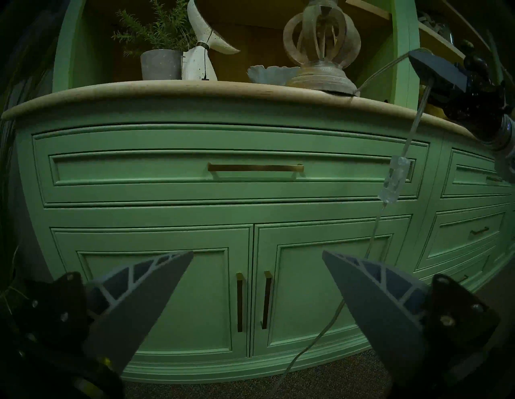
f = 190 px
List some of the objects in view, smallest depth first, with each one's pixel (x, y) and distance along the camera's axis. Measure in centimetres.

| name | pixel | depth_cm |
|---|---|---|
| wooden lamp base | [326, 76] | 29.2 |
| white bird figurine | [197, 65] | 39.5 |
| potted green plant | [160, 45] | 41.1 |
| green wooden cabinet | [198, 323] | 44.4 |
| light blue scalloped bowl | [274, 75] | 45.0 |
| green wooden cabinet | [296, 295] | 46.9 |

